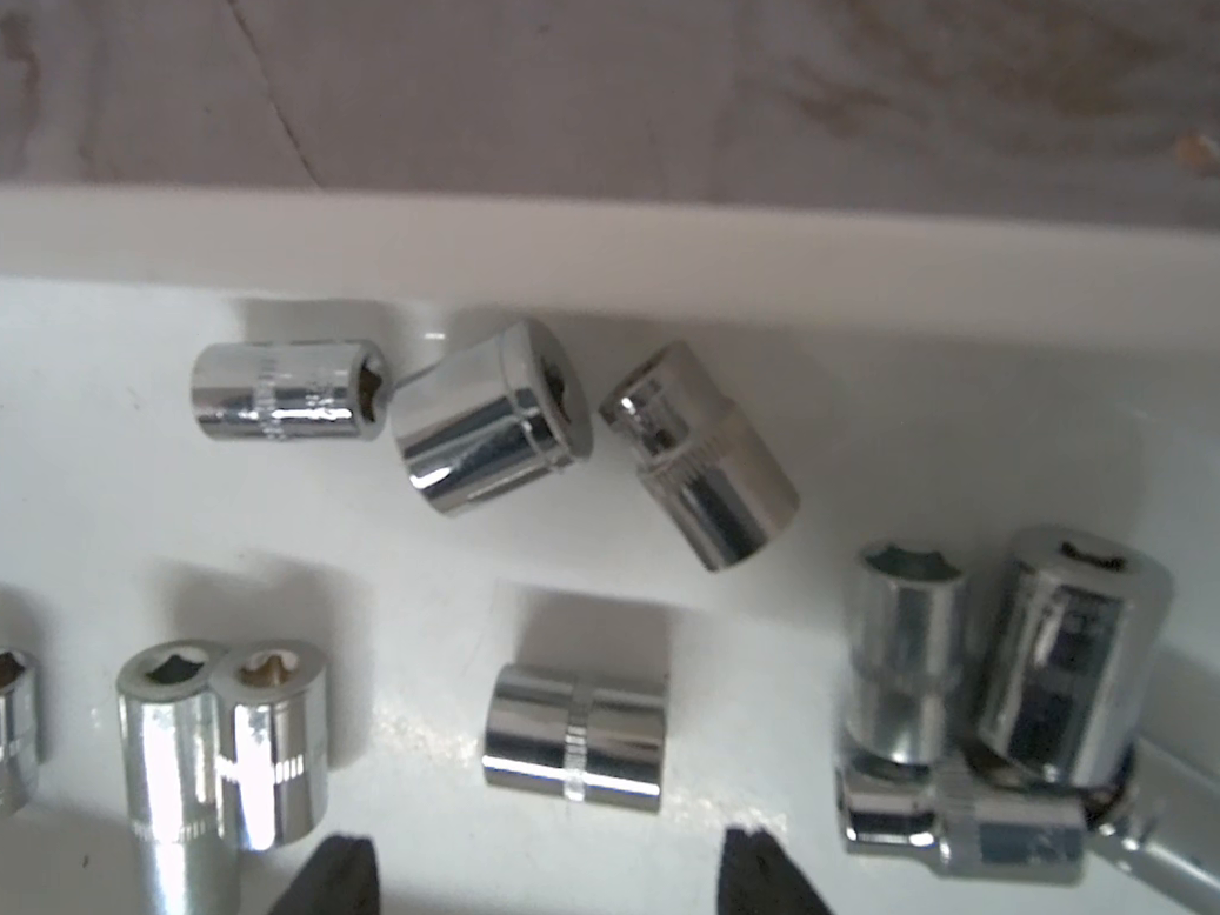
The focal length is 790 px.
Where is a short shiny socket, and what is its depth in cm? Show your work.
Position in the image: (713, 479)
Opposite edges: (633, 369), (765, 545)
Span in pixels = √((765 - 633)² + (545 - 369)²) = 220 px
True span ≈ 2.7 cm
Depth = focal length · true span / span in pixels = 790 · 2.7 / 220 = 9.7 cm
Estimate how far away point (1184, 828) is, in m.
0.099
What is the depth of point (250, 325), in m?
0.122
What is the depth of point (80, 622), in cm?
14.3
